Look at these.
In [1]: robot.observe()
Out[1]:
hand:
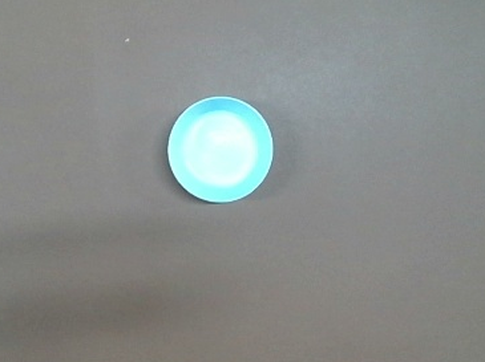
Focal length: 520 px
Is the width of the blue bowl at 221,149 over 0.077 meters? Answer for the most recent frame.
Yes.
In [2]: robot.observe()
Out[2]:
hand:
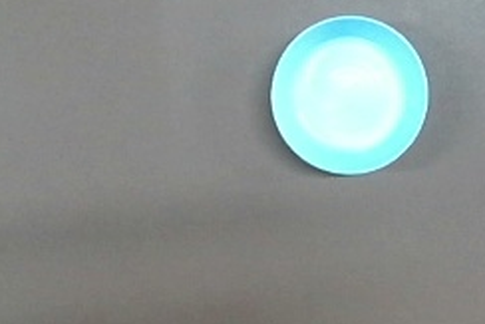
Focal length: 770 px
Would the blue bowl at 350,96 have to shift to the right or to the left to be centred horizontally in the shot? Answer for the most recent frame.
Left.
